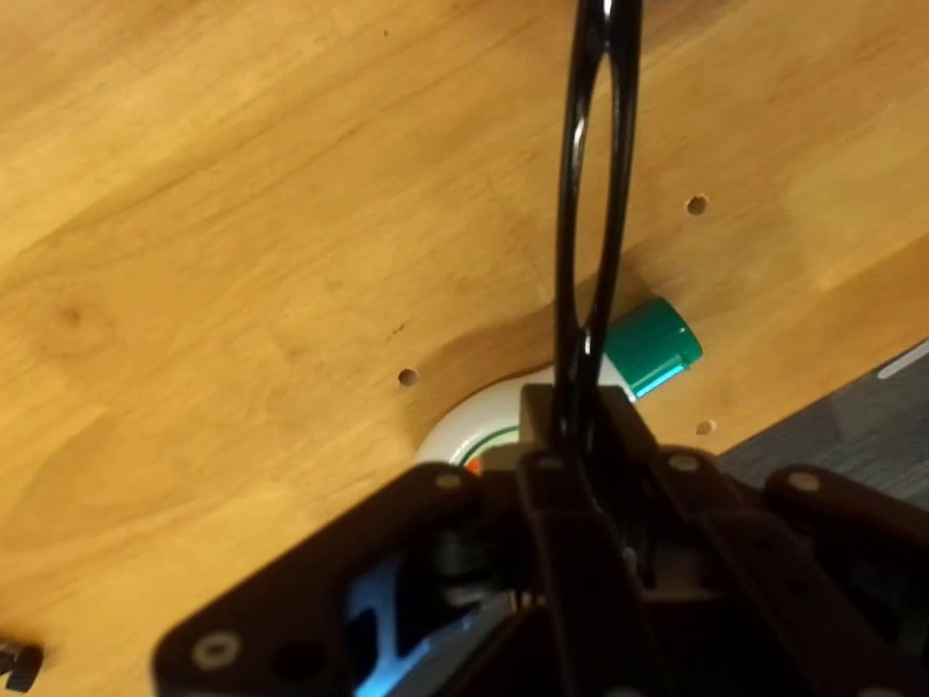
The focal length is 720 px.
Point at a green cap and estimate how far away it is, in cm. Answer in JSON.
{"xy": [653, 350], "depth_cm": 33.2}
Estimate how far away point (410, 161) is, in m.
0.30
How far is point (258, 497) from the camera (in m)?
0.37
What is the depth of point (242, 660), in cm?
8.3
